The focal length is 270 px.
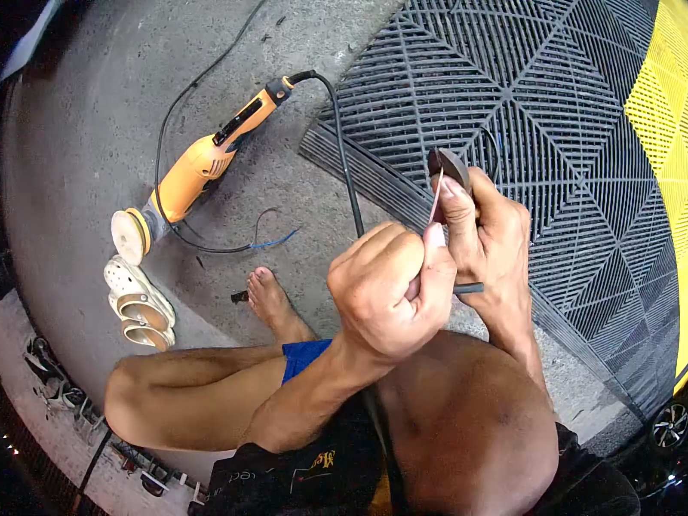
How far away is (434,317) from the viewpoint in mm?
143

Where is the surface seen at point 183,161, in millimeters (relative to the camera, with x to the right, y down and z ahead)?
(-248, -143, 330)

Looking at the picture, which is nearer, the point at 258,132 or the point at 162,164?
the point at 258,132

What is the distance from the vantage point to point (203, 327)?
59.8 centimetres

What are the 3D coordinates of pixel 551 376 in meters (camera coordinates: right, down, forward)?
(0.593, 0.355, 0.539)

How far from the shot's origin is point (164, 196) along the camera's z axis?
360 millimetres

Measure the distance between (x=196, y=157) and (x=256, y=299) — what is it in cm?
28.8

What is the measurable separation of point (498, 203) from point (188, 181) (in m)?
0.40

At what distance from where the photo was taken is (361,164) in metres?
0.36

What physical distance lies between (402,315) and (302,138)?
1.057 feet

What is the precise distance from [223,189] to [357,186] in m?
0.24

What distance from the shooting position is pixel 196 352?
0.32m

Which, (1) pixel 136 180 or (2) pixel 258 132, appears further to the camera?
(1) pixel 136 180

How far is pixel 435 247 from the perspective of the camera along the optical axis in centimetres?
13.8

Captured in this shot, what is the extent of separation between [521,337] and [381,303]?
0.14m

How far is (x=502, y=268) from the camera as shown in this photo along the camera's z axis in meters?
0.15

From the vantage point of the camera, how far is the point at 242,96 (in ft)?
1.15

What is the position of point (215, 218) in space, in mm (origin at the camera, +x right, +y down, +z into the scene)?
(-244, -72, 456)

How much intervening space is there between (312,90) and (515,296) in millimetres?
368

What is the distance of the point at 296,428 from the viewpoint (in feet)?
0.69
